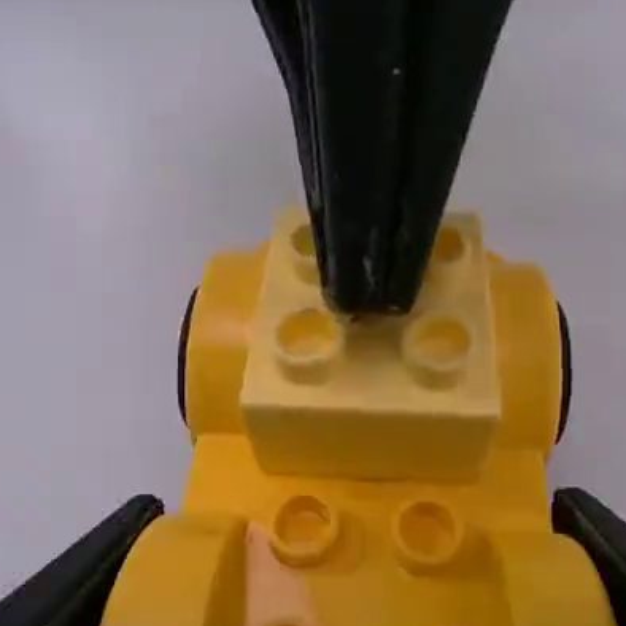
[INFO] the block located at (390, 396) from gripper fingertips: 3.1 centimetres
